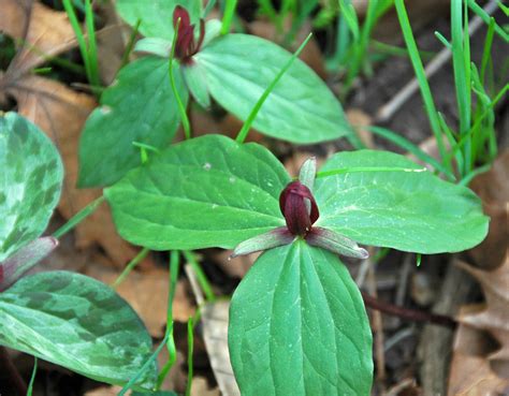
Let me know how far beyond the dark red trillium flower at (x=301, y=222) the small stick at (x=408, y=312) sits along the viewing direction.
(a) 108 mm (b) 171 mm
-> a
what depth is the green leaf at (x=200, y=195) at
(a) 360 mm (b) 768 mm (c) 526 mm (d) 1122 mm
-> c
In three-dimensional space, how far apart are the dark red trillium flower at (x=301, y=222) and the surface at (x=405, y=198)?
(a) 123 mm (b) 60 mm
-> b
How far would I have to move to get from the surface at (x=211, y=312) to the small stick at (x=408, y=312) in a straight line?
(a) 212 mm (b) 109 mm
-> b
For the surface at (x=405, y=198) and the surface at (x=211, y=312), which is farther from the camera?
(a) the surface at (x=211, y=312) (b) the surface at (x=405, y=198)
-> a
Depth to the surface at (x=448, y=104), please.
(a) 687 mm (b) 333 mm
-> a
